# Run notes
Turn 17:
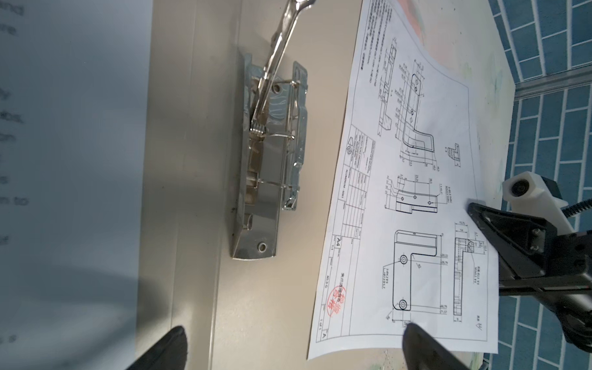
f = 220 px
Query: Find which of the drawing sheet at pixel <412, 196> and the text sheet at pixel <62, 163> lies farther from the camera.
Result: the drawing sheet
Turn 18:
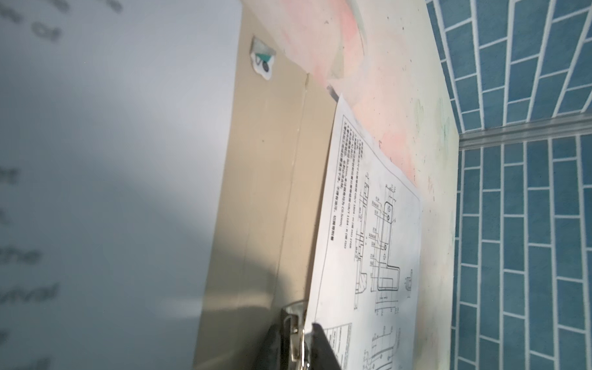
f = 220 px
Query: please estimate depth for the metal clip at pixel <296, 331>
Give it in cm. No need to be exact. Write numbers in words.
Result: nine centimetres
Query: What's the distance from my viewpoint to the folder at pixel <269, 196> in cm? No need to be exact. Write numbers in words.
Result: nine centimetres
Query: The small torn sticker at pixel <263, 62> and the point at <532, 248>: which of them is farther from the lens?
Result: the point at <532, 248>
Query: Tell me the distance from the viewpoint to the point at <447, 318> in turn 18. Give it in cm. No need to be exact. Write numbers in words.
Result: forty-five centimetres
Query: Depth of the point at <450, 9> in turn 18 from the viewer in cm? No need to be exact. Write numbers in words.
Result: thirty-six centimetres
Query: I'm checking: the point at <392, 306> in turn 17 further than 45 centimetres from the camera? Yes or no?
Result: no
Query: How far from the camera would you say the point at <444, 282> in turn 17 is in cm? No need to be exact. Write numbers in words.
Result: twenty-one centimetres
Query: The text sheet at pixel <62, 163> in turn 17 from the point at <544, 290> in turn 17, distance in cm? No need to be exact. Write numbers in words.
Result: thirty-five centimetres
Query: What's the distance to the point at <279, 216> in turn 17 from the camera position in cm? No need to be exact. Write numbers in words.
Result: thirteen centimetres
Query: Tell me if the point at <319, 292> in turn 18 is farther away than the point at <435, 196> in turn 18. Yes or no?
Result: no
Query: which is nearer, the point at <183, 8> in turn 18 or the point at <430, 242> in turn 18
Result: the point at <183, 8> in turn 18
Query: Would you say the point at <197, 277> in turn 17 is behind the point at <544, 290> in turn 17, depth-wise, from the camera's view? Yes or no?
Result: no
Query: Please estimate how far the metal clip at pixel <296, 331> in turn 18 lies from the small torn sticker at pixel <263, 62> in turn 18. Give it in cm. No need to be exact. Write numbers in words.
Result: eleven centimetres
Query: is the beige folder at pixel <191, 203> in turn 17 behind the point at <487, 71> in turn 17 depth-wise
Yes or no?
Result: no
